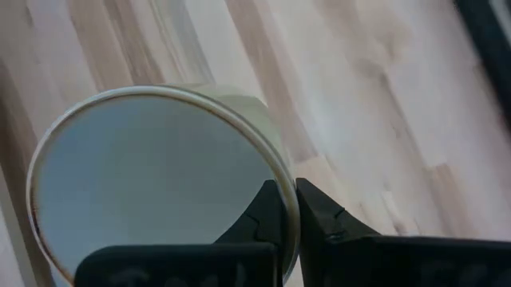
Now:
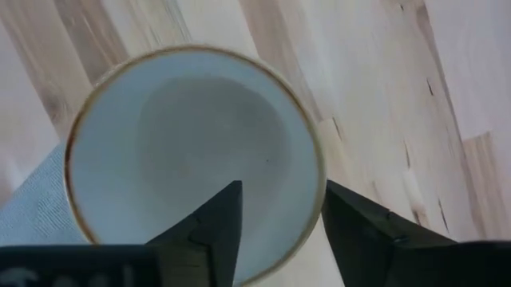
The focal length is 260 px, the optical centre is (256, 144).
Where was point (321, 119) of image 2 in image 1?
[316, 155]
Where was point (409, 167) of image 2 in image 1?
[387, 190]
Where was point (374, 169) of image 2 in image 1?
[360, 192]
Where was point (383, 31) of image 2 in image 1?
[357, 92]
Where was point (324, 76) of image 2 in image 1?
[317, 124]
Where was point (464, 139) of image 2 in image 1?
[428, 168]
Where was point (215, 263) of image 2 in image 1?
on the gripper
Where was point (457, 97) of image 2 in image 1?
[418, 137]
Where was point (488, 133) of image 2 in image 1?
[445, 163]
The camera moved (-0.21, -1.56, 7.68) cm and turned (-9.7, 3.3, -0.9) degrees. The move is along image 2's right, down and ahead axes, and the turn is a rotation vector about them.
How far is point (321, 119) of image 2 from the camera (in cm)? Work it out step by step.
Match in image 1: (316, 155)
Lens distortion: small
Corrected for the turn = (316, 155) rotated by (9.7, -3.3, 0.9) degrees = (301, 112)
Parallax in x = 301 - 321 = -20 px
Pixels from centre = 301 - 256 = 45 px
Depth = (focal length × move right - pixels from centre × move ahead) / parallax = (260 × (-0.21) - 45 × 7.68) / (-20) = (-54.6 - 345.6) / (-20) = -400.2 / (-20) = 20.0 cm
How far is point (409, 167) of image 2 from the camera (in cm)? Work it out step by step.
Match in image 1: (387, 190)
Lens distortion: small
Corrected for the turn = (387, 190) rotated by (9.7, -3.3, 0.9) degrees = (366, 147)
Parallax in x = 366 - 409 = -43 px
Pixels from centre = 366 - 256 = 110 px
Depth = (focal length × move right - pixels from centre × move ahead) / parallax = (260 × (-0.21) - 110 × 7.68) / (-43) = (-54.6 - 844.8) / (-43) = -899.4 / (-43) = 20.9 cm
